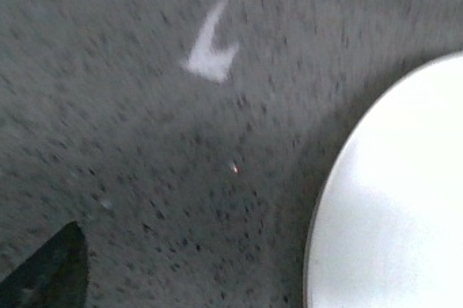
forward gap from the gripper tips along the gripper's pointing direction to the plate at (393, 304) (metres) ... 0.075
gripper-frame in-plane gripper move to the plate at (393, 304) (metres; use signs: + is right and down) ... [0.058, 0.099]
